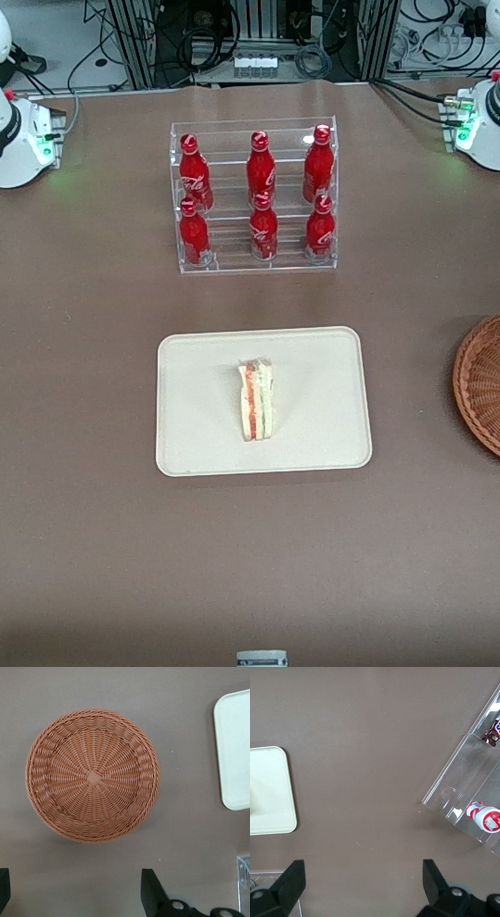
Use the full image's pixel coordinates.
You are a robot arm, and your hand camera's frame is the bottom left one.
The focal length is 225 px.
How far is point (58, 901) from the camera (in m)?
0.617
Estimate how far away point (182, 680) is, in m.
0.492
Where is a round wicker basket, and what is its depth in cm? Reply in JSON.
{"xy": [92, 774], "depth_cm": 53.1}
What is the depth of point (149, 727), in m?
0.514
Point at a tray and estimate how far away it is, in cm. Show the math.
Location: (249, 746)
Endpoints: (245, 690), (245, 808)
Size in the image = 808 − 690 = 118 px
Real size ≈ 27.0 cm
Distance = focal length × real size / size in the image = 225 × 27.0 / 118 = 51.5 cm
